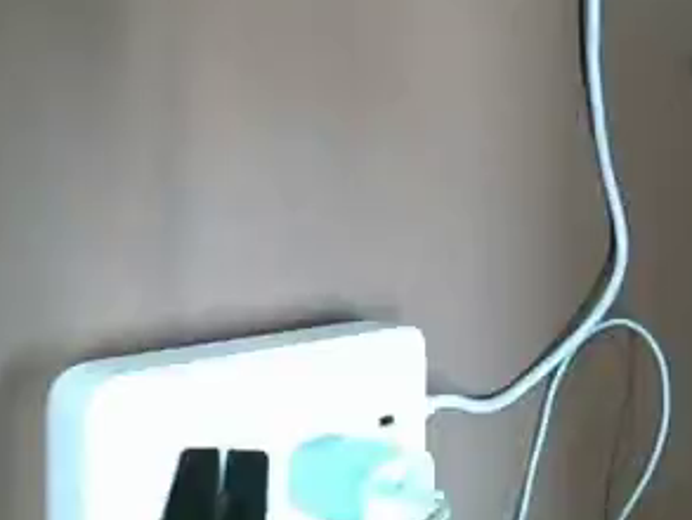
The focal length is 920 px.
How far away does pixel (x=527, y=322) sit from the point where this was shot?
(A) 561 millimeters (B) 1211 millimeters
A
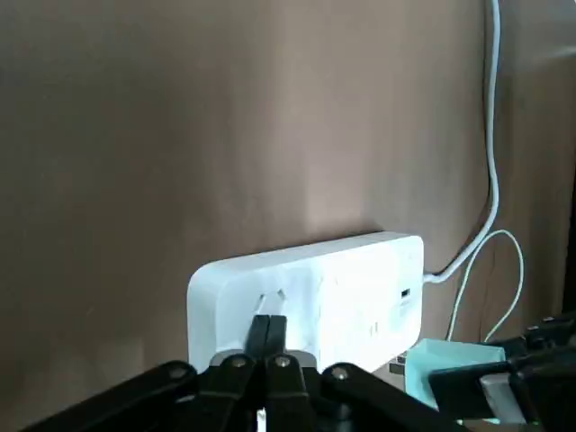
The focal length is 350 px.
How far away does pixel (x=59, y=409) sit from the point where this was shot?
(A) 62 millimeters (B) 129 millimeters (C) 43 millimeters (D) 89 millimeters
B
